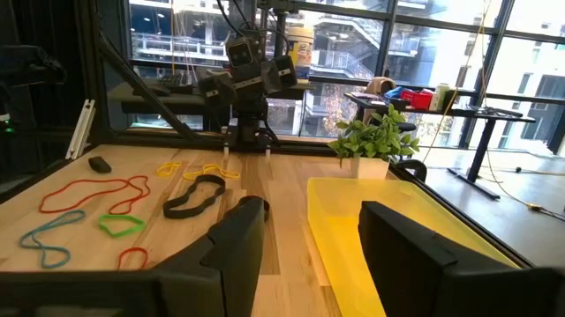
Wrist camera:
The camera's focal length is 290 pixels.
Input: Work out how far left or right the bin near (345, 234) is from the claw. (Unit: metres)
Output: right: 0.073
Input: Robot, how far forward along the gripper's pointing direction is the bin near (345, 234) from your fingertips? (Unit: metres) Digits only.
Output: 0.273
